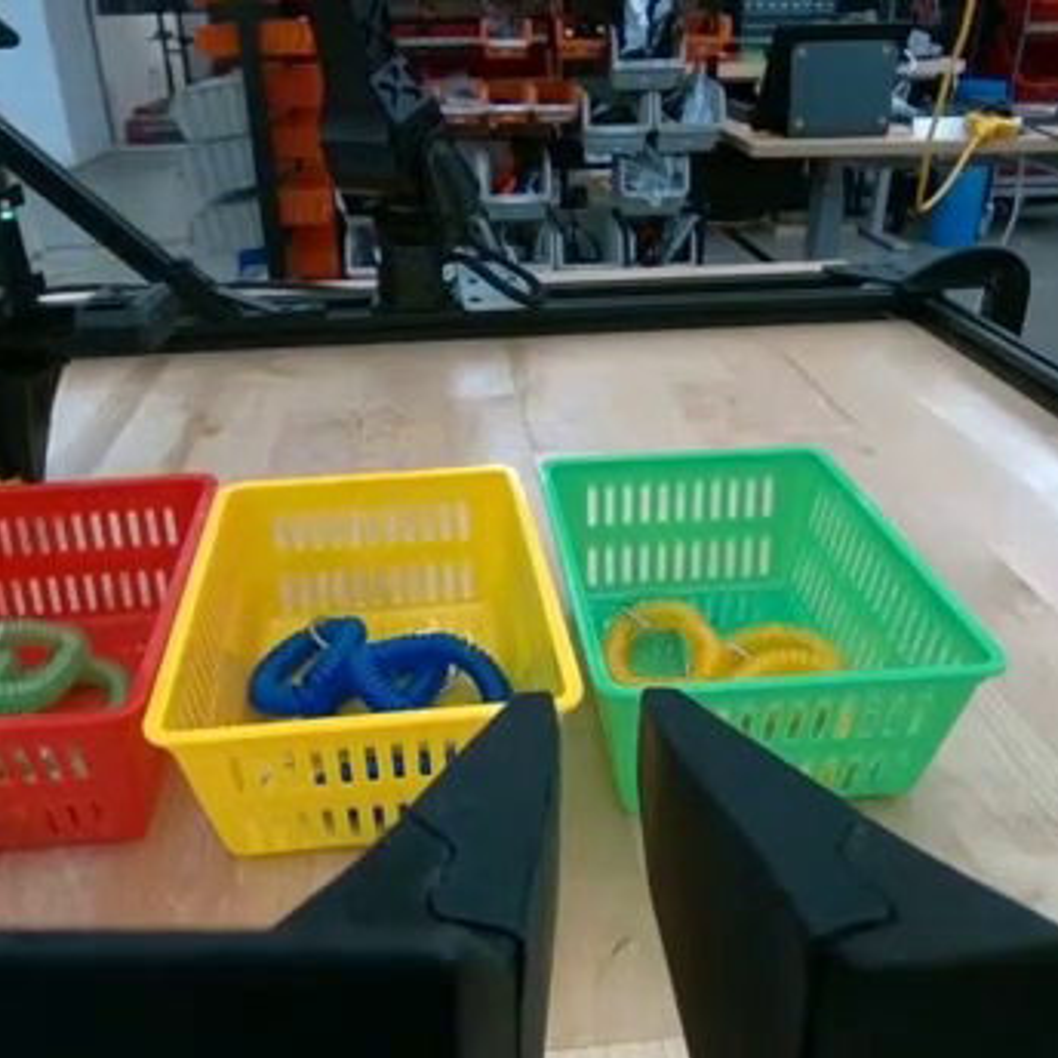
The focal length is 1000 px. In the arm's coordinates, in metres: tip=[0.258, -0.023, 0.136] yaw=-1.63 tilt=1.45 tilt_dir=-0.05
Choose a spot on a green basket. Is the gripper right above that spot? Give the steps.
Green basket: pixel (745, 533)
Spot straight below the gripper: below the picture
Offset right in the picture ≈ 0.082 m
Offset up in the picture ≈ 0.263 m
Picture right, in the arm's axes = (cos(yaw), sin(yaw)) = (cos(-1.63), sin(-1.63)) = (-0.059, -0.998)
Picture up, in the arm's axes = (-sin(yaw), cos(yaw)) = (0.998, -0.059)
Move = offset right × picture right + offset up × picture up = 0.082 × (-0.059, -0.998) + 0.263 × (0.998, -0.059) = (0.258, -0.097) m
Target = tip + move = (0.258, -0.023) + (0.258, -0.097) = (0.516, -0.120) m
Distance to move = √(0.258² + (-0.097)²) = 0.276 m
Lined up (within 0.02 m)? 0.276 ≥ 0.02, so no
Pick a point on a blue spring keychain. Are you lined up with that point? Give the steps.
Blue spring keychain: pixel (327, 672)
Spot straight below the gripper: below the picture
Offset right in the picture ≈ -0.068 m
Offset up in the picture ≈ 0.175 m
Picture right, in the arm's axes = (cos(yaw), sin(yaw)) = (cos(-1.63), sin(-1.63)) = (-0.059, -0.998)
Picture up, in the arm's axes = (-sin(yaw), cos(yaw)) = (0.998, -0.059)
Move = offset right × picture right + offset up × picture up = -0.068 × (-0.059, -0.998) + 0.175 × (0.998, -0.059) = (0.179, 0.058) m
Target = tip + move = (0.258, -0.023) + (0.179, 0.058) = (0.437, 0.035) m
Distance to move = √(0.179² + 0.058²) = 0.188 m
Lined up (within 0.02 m)? 0.188 ≥ 0.02, so no
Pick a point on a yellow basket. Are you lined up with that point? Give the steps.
Yellow basket: pixel (404, 552)
Spot straight below the gripper: below the picture
Offset right in the picture ≈ -0.051 m
Offset up in the picture ≈ 0.250 m
Picture right, in the arm's axes = (cos(yaw), sin(yaw)) = (cos(-1.63), sin(-1.63)) = (-0.059, -0.998)
Picture up, in the arm's axes = (-sin(yaw), cos(yaw)) = (0.998, -0.059)
Move = offset right × picture right + offset up × picture up = -0.051 × (-0.059, -0.998) + 0.250 × (0.998, -0.059) = (0.253, 0.036) m
Target = tip + move = (0.258, -0.023) + (0.253, 0.036) = (0.511, 0.013) m
Distance to move = √(0.253² + 0.036²) = 0.256 m
Lined up (within 0.02 m)? 0.256 ≥ 0.02, so no
